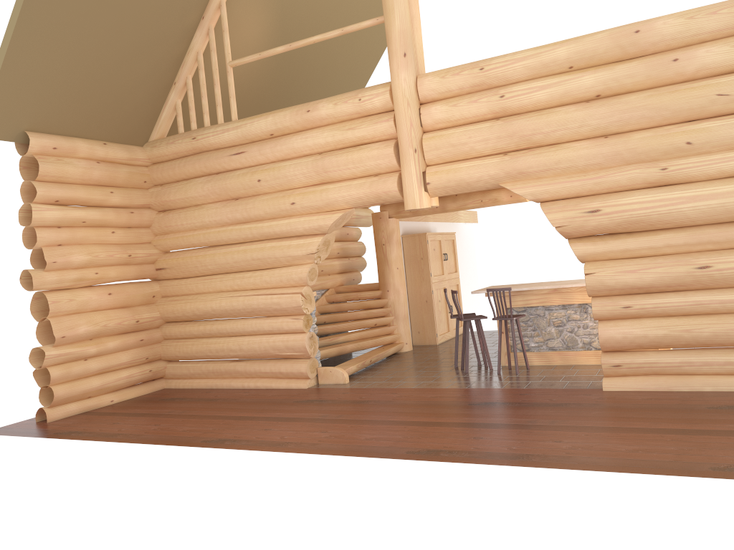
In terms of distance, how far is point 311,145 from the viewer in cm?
991

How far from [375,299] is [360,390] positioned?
3.83m

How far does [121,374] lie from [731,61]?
989 centimetres

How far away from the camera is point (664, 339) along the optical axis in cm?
770

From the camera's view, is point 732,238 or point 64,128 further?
point 64,128

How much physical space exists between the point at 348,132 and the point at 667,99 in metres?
4.37

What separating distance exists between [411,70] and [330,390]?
4893 millimetres

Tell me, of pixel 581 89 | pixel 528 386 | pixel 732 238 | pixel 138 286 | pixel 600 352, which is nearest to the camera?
pixel 732 238

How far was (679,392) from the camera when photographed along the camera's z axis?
7.52 metres

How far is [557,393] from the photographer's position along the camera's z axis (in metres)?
8.10

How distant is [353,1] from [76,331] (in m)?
8.83

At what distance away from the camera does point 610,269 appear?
7.93 metres

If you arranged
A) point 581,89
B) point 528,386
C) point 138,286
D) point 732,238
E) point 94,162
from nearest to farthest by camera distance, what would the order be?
point 732,238
point 581,89
point 528,386
point 94,162
point 138,286

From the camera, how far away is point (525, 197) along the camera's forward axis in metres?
8.43

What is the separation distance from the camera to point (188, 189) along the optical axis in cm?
1103

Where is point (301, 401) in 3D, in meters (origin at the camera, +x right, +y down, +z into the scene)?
(-0.95, 1.83, 9.20)

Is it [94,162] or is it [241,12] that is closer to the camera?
[94,162]

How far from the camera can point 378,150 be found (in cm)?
931

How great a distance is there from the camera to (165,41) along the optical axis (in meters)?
10.5

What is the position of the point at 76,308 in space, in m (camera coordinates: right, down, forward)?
(-4.61, 0.53, 10.08)

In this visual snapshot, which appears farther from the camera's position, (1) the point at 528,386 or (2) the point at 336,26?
(2) the point at 336,26

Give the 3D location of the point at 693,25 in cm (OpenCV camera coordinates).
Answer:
(380, -291, 740)

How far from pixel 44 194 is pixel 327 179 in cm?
428
